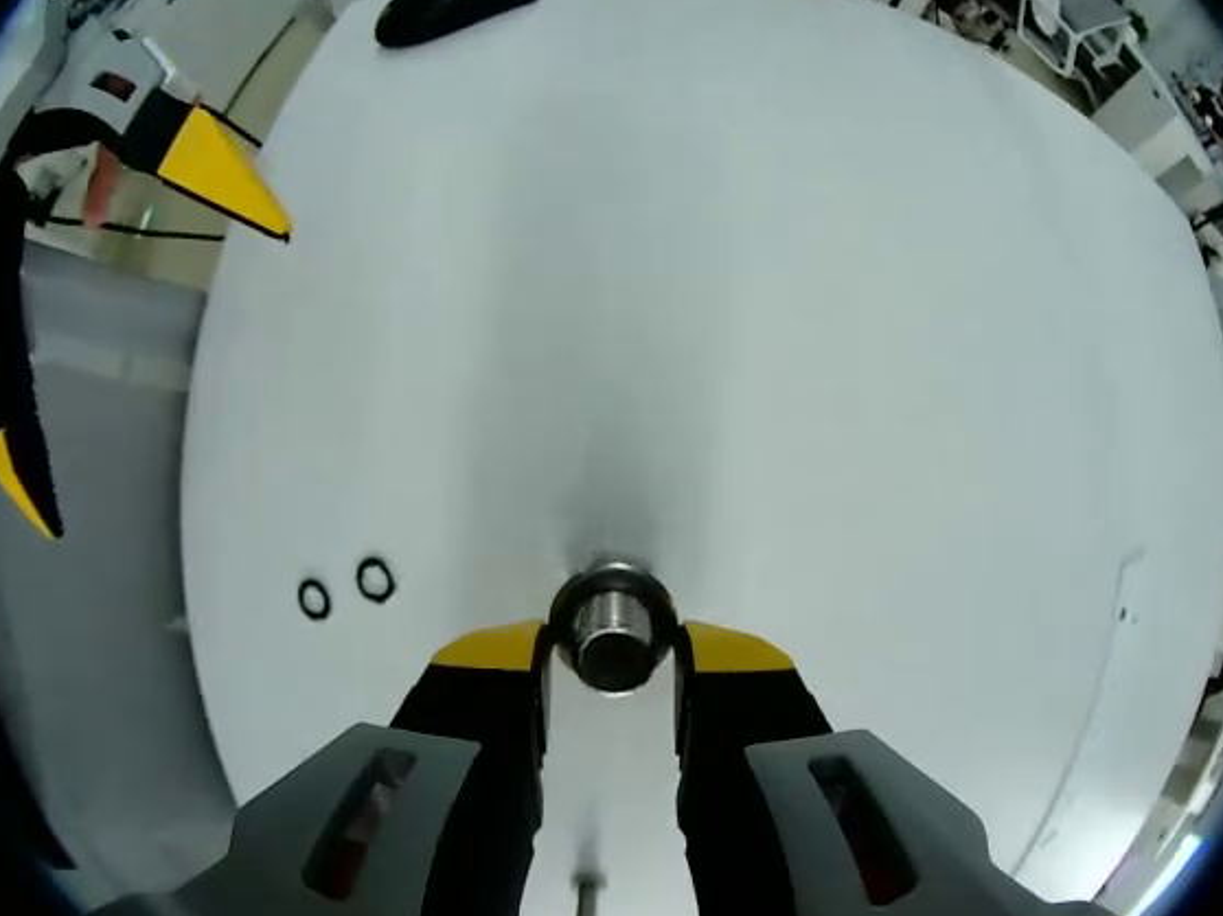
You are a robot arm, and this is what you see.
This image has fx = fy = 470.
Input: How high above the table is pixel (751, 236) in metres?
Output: 0.000
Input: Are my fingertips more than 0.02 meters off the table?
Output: yep
